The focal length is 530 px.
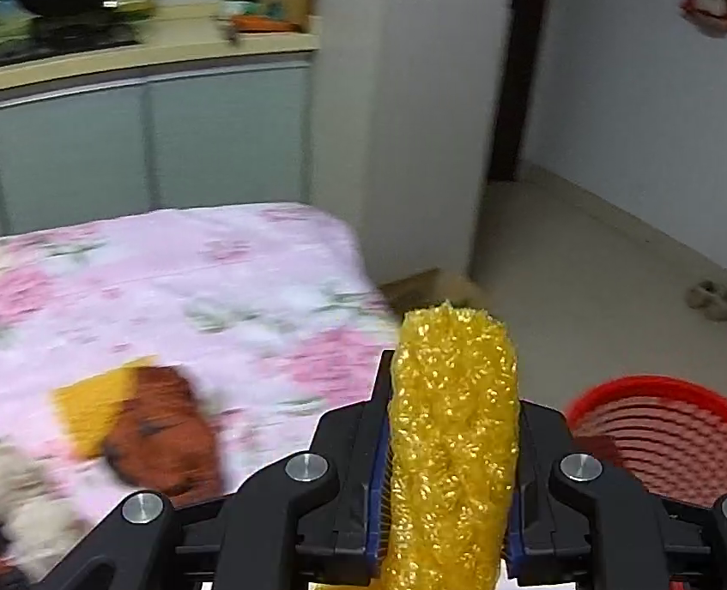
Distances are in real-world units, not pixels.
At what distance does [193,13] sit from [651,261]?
187.6cm

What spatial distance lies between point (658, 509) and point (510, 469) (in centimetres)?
2.6

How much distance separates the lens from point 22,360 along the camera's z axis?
0.341 m

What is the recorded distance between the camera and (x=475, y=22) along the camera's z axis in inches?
37.40

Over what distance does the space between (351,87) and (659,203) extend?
152.0 cm

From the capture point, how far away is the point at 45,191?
0.972 meters

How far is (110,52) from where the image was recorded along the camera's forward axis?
35.70 inches

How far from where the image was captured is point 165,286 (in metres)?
0.431

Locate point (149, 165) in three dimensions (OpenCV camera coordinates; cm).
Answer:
(-47.4, -26.8, 106.8)

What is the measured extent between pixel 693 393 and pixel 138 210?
1.103 m

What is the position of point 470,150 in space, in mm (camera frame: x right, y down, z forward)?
(236, -320, 1128)

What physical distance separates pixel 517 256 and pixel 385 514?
1873mm

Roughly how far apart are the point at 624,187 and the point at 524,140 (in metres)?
0.592

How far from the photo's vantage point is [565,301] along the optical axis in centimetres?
164.3

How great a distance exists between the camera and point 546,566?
67 millimetres

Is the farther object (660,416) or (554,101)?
(554,101)

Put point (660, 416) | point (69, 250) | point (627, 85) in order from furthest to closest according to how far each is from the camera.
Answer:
point (627, 85)
point (69, 250)
point (660, 416)

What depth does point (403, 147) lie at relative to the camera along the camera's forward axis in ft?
3.420

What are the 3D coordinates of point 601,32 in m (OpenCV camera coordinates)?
(0.978, -1.097, 1.856)

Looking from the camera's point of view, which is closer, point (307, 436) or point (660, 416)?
point (307, 436)

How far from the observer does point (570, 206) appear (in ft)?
7.430

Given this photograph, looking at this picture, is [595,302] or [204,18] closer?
[204,18]

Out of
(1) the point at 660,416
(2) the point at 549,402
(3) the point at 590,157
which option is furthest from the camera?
(3) the point at 590,157
